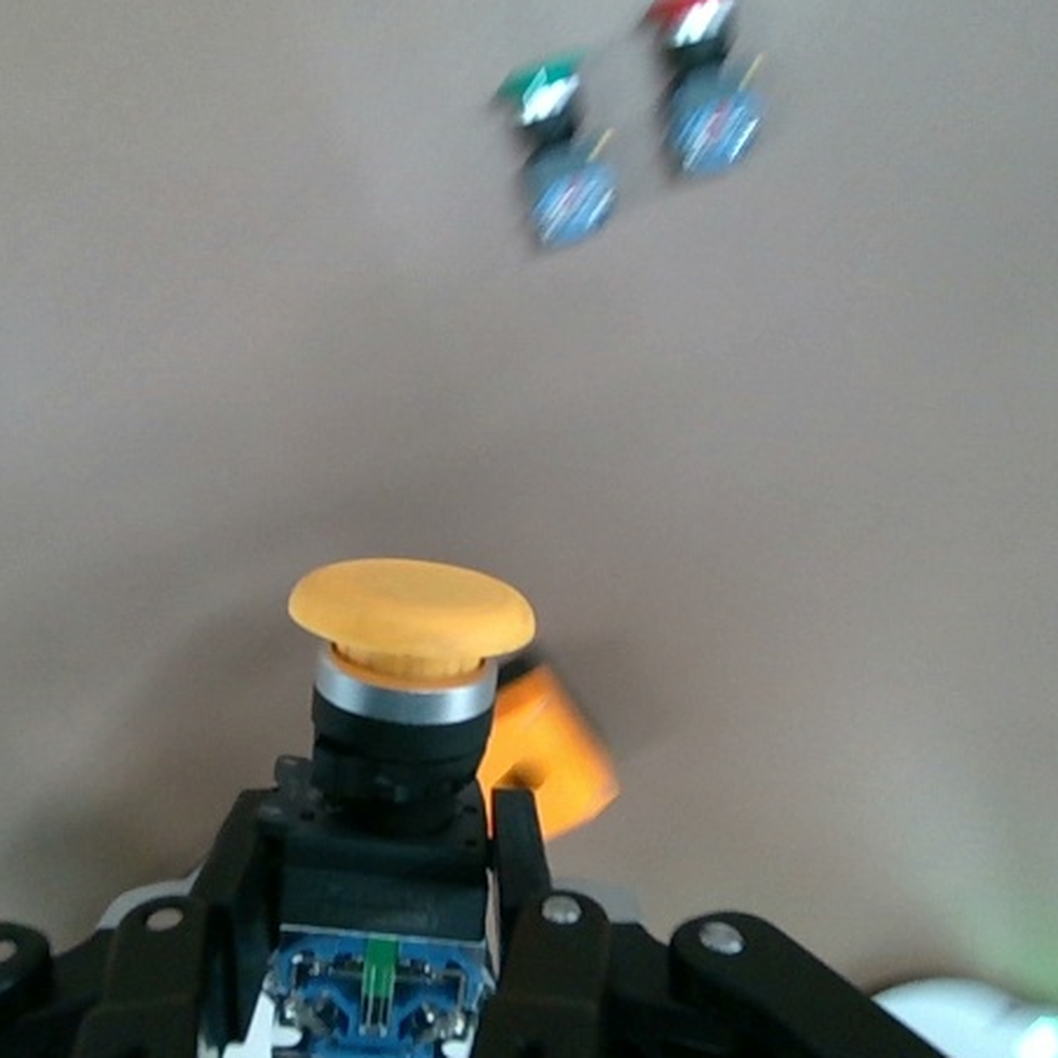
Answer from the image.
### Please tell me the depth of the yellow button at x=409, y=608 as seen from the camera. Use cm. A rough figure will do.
15 cm.

